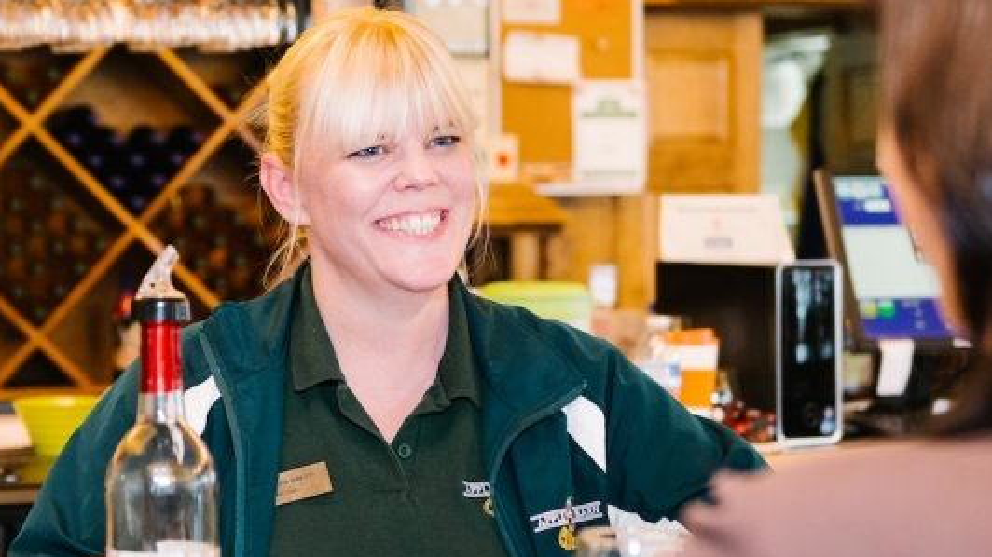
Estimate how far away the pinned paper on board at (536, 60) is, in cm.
705.9
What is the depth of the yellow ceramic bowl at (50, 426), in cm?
457.4
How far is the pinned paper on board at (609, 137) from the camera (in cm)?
716.8
